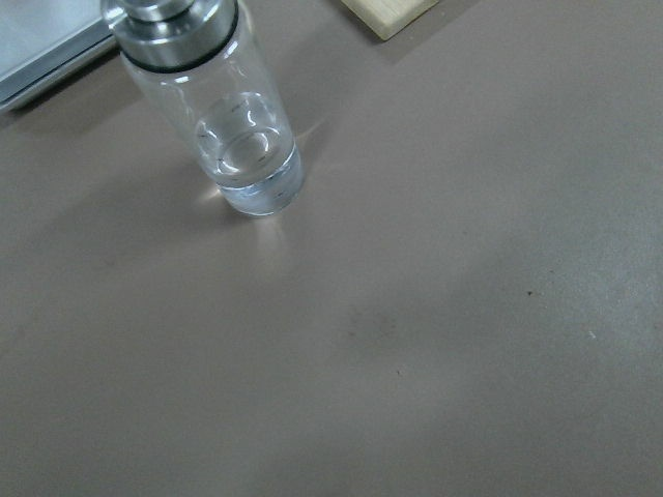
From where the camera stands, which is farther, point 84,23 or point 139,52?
point 84,23

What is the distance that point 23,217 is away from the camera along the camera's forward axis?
0.352 m

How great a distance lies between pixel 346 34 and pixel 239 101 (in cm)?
17.7

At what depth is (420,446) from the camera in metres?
0.280

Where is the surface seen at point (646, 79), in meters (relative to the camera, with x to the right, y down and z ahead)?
(0.217, -0.116, 0.329)

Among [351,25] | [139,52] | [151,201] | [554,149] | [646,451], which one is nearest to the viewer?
[139,52]

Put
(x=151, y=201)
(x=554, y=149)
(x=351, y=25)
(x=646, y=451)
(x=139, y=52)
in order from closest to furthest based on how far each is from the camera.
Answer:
(x=139, y=52) → (x=646, y=451) → (x=554, y=149) → (x=151, y=201) → (x=351, y=25)

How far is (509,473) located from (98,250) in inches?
11.87

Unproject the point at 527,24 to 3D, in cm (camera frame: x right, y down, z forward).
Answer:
(14.3, -16.4, 35.1)

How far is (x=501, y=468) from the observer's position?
272 mm

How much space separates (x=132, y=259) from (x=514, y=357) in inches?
10.22

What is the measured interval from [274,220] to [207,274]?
0.058 metres

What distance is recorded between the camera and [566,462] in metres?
0.270

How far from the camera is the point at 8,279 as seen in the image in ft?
1.114

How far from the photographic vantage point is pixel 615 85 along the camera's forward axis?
33.0 centimetres

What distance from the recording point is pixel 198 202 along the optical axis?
0.340m

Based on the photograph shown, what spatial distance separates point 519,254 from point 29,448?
336 millimetres

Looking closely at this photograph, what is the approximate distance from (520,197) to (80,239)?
307 millimetres

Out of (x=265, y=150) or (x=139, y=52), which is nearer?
(x=139, y=52)

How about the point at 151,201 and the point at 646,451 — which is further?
the point at 151,201

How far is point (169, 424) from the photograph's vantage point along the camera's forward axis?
11.79 inches

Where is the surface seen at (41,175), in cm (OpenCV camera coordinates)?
(-22.0, -5.4, 36.1)

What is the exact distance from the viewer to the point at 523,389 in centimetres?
28.3
